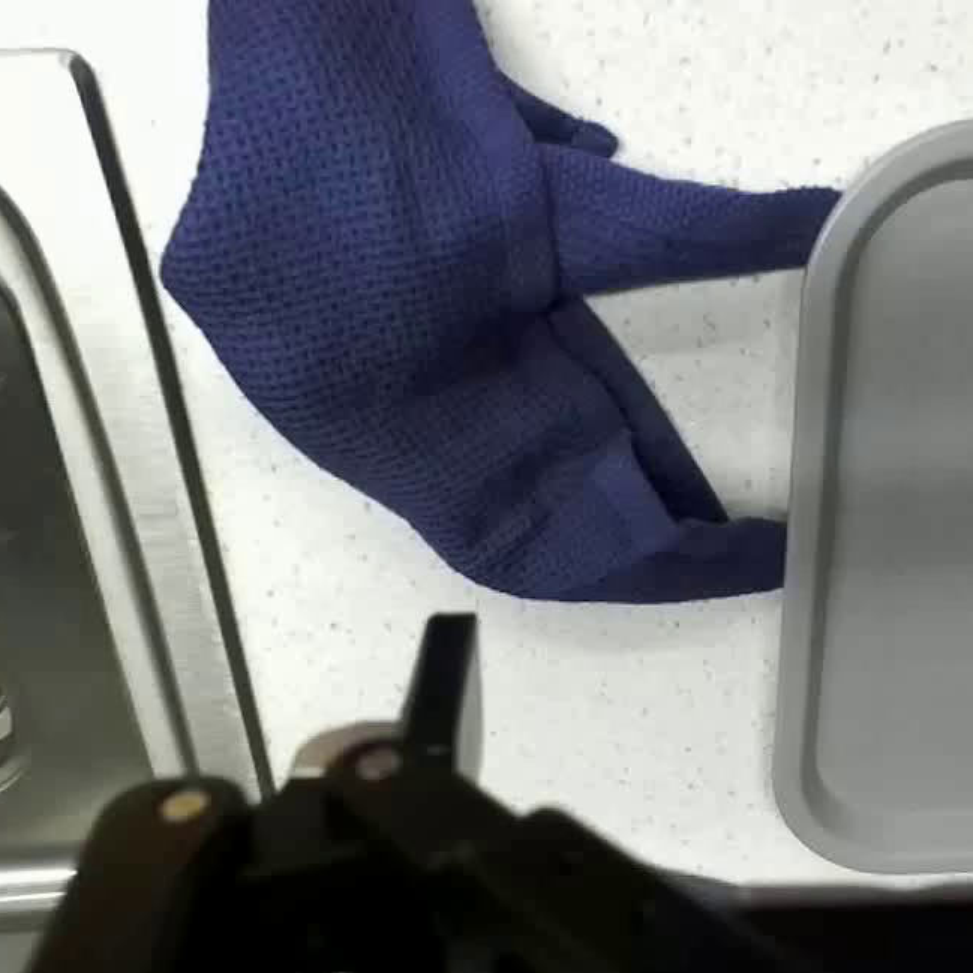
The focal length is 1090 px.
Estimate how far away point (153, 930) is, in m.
0.089
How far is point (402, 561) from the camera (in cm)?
42.1
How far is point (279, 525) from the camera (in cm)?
41.4
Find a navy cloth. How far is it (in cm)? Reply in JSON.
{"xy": [416, 212], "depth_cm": 31.8}
